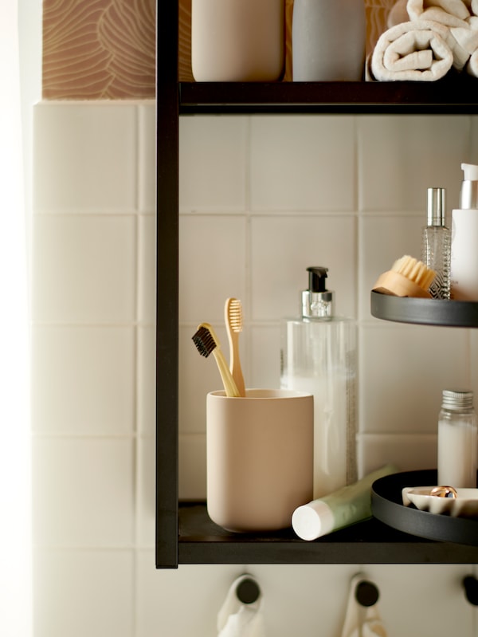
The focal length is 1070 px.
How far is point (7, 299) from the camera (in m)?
0.932
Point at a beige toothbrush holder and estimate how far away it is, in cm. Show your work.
Pixel: (259, 458)
Edge pixels: (248, 531), (268, 389)
Span in pixels = √((268 - 248)² + (531 - 389)²) = 143 px
Real span ≈ 11.4 cm
Distance = focal length · real span / span in pixels = 1070 · 11.4 / 143 = 85.3 cm
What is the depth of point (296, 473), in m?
0.853
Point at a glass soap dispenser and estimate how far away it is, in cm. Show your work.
Pixel: (323, 379)
Edge pixels: (311, 268), (336, 489)
Span in pixels = √((336 - 311)² + (489 - 268)²) = 222 px
Real span ≈ 18.8 cm
Distance = focal length · real span / span in pixels = 1070 · 18.8 / 222 = 90.6 cm
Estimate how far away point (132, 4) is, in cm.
96.5
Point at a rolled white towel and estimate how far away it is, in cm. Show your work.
Pixel: (412, 53)
Edge pixels: (370, 63), (448, 45)
Span in pixels = √((448 - 370)² + (63 - 45)²) = 80 px
Real span ≈ 6.2 cm
Distance = focal length · real span / span in pixels = 1070 · 6.2 / 80 = 82.9 cm
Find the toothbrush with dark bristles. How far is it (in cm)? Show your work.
Pixel: (213, 346)
Edge pixels: (199, 325), (236, 397)
Span in pixels = √((236 - 199)² + (397 - 325)²) = 81 px
Real span ≈ 6.5 cm
Distance = focal length · real span / span in pixels = 1070 · 6.5 / 81 = 85.9 cm
